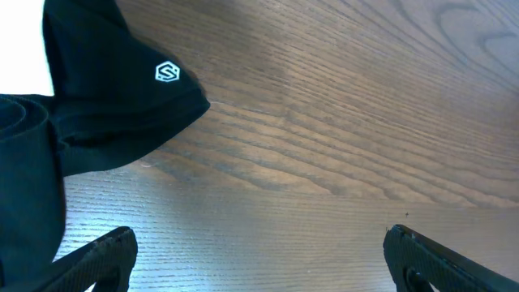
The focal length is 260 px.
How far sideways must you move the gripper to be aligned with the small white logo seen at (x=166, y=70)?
Seen from the wrist camera, the small white logo seen at (x=166, y=70) is offset from the fingertips by 0.071 metres to the left.
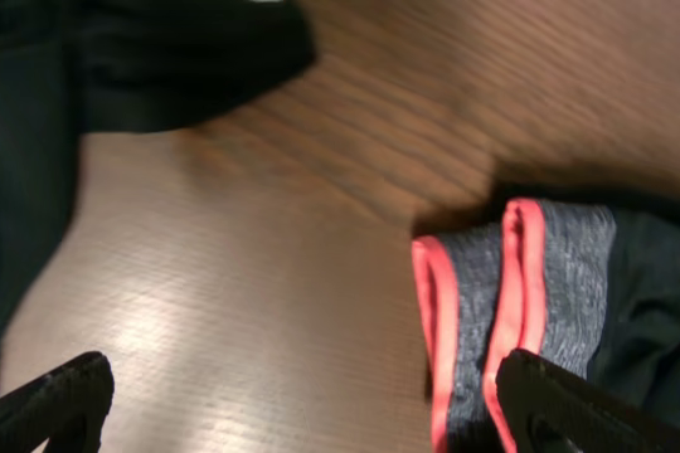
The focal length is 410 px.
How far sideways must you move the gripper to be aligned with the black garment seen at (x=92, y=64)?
Seen from the wrist camera, the black garment seen at (x=92, y=64) is offset from the fingertips by 0.089 metres to the left.
